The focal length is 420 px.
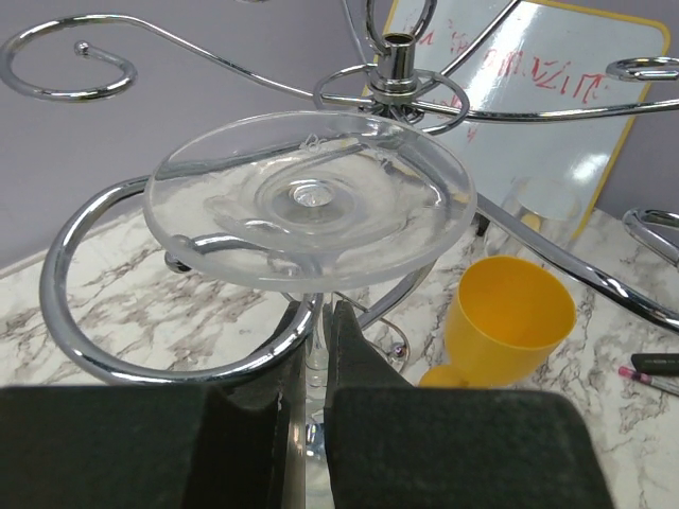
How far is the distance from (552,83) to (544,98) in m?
0.020

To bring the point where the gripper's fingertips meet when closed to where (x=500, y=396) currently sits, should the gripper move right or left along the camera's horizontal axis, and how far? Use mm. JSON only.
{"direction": "right", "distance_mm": 19}

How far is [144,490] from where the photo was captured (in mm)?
29

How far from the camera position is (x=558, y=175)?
21.17 inches

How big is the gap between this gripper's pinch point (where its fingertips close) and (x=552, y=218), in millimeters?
265

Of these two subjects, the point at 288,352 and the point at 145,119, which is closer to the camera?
the point at 288,352

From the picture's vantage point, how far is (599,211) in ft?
2.079

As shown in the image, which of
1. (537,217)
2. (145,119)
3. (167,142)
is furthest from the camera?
(167,142)

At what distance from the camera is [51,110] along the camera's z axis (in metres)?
0.438

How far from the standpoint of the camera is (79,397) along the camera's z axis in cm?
3.3

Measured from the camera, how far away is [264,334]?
44.9 cm

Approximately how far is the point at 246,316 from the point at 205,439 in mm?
440

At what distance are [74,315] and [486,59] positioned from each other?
1.956ft

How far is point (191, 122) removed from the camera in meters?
0.571

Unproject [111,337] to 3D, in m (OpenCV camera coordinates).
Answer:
(-0.243, 0.082, 0.434)

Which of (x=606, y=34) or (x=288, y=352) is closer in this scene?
(x=288, y=352)

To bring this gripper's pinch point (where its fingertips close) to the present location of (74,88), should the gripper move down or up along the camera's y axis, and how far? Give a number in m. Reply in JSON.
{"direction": "up", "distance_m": 0.203}

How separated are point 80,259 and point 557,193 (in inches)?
20.97

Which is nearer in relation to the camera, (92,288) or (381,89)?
(381,89)

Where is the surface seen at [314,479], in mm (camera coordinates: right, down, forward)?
(-7, 54, 101)

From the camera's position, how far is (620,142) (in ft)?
1.674

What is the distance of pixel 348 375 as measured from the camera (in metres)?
0.083

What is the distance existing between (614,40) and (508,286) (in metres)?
0.392

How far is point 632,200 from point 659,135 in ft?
0.321

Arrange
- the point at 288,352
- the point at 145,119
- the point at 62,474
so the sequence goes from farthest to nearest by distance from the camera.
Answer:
the point at 145,119 → the point at 288,352 → the point at 62,474

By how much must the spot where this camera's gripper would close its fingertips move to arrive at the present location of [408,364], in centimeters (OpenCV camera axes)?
(7.6, 9.1, 28.7)

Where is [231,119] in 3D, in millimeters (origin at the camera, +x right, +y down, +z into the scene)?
(-166, -209, 618)
